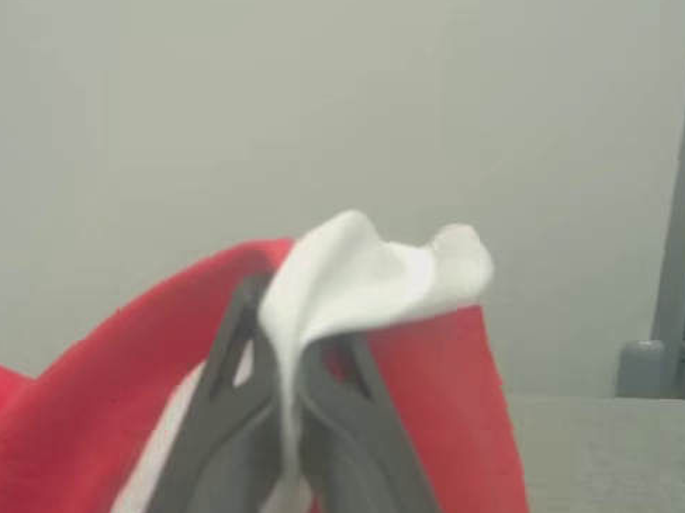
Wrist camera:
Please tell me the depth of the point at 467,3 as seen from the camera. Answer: 58.1 centimetres
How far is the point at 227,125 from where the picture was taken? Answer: 66.1 centimetres
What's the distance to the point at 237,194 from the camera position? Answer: 69.4 centimetres
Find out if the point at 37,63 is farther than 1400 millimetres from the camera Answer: no
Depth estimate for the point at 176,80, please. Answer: 64.8 centimetres
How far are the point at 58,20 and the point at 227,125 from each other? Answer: 18.8 centimetres
